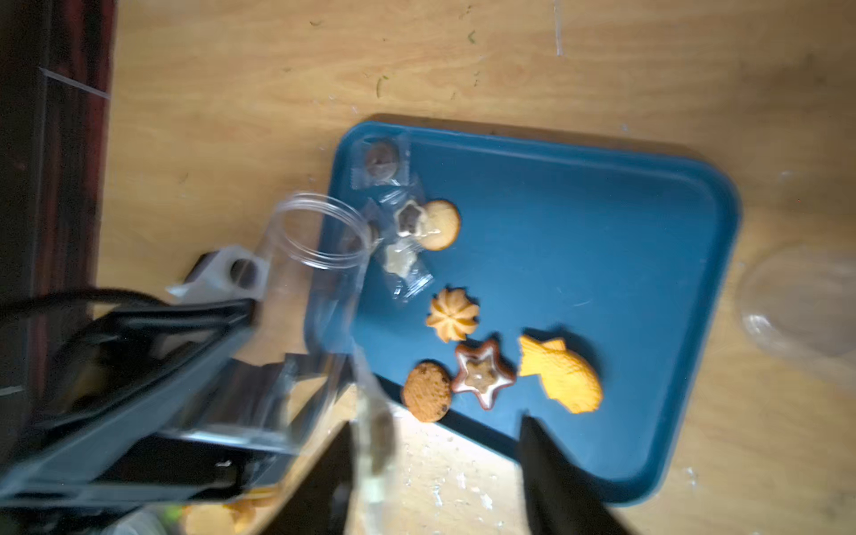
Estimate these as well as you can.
(1) Left/right offset of the tray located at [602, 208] with respect to the end effector, in centimetres? Use a full sentence.
Solution: Centering the tool tip on the tray calls for a sideways translation of 11.8 cm right.
(2) I want to know how far the cookies is from the camera. Give it in centimetres. Tell me briefly.
Solution: The cookies are at a depth of 22.4 cm.
(3) The cookies, left or right of the fingertips, and how much, in centimetres? Use a full sentence.
Solution: The left/right gap between the gripper fingers and the cookies measures 3.6 cm right.
